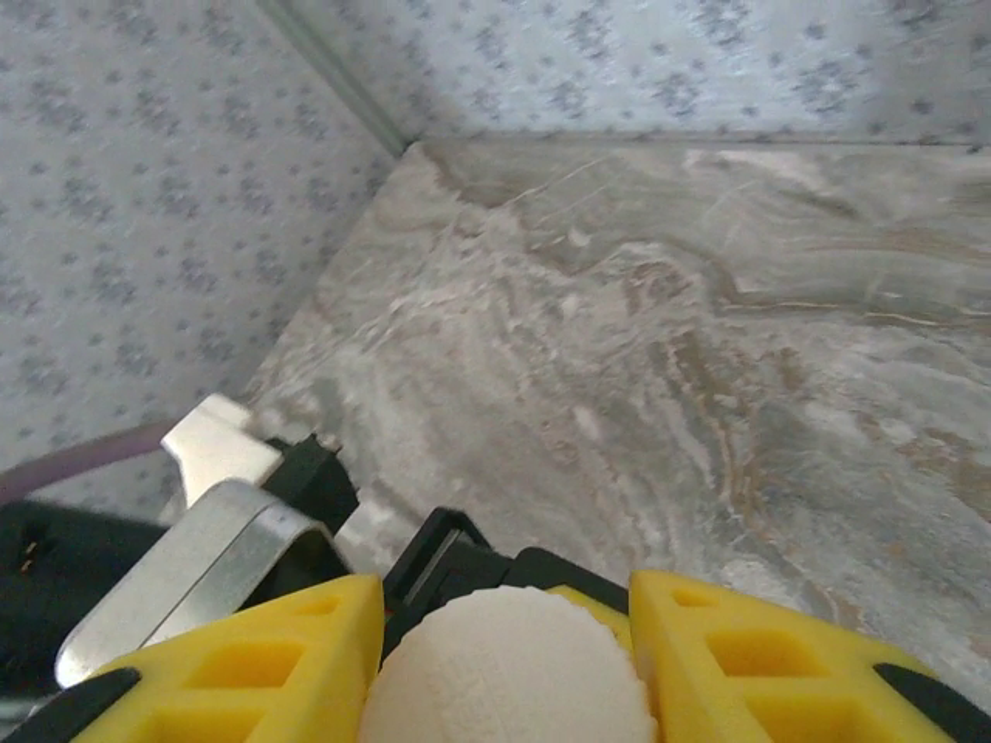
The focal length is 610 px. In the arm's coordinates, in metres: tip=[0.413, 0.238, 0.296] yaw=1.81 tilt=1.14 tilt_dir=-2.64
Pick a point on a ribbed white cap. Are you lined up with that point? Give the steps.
Ribbed white cap: at (504, 674)
Spot straight below the gripper: (504, 601)
Offset right in the picture: about 0.006 m
Offset up in the picture: about -0.013 m
Picture right, in the arm's axes = (cos(yaw), sin(yaw)) = (cos(1.81), sin(1.81)) = (-0.237, 0.972)
Picture up, in the arm's axes = (-sin(yaw), cos(yaw)) = (-0.972, -0.237)
Move = offset right * picture right + offset up * picture up = 0.006 * (-0.237, 0.972) + (-0.013) * (-0.972, -0.237) = (0.011, 0.009) m
New position = tip + move = (0.413, 0.238) + (0.011, 0.009) = (0.424, 0.247) m
Length of the move = sqrt(0.011^2 + 0.009^2) = 0.014 m
Lined up (within 0.02 m)? 0.014 < 0.02, so yes
